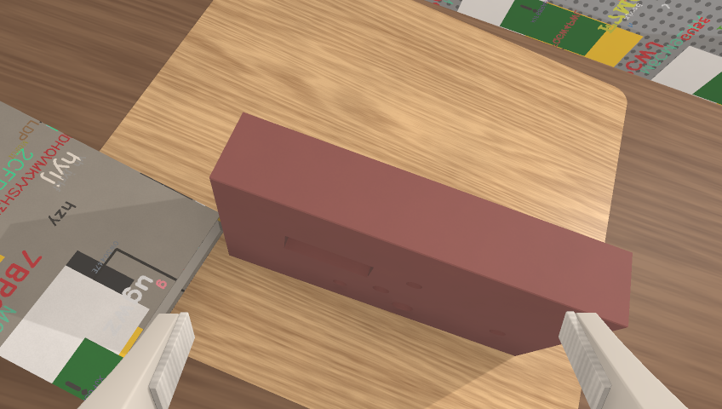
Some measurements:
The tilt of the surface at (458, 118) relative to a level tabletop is 0 deg.
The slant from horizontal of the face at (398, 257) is 90 deg.
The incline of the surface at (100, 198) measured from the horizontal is 0 deg.
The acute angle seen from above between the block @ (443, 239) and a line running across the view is 17 deg.
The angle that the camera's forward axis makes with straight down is 26 deg.
